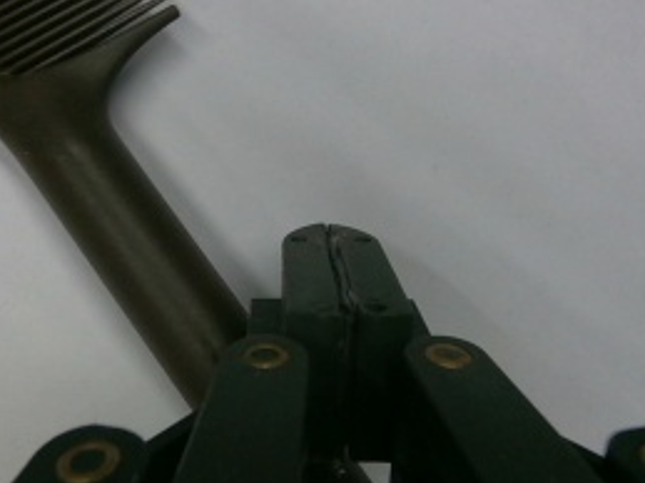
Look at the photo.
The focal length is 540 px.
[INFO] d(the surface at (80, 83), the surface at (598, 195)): 4.4 in
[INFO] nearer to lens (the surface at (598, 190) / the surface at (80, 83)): The surface at (80, 83)
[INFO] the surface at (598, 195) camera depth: 5.1 in
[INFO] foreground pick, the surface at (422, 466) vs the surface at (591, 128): The surface at (422, 466)
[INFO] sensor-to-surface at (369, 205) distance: 4.7 in
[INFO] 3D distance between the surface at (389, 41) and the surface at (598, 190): 2.3 in
